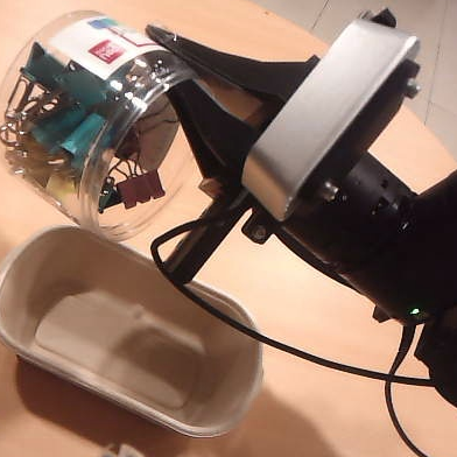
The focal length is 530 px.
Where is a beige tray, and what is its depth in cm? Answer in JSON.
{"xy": [83, 308], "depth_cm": 40.7}
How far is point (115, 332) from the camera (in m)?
0.403
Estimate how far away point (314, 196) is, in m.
0.196
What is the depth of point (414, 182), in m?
0.632
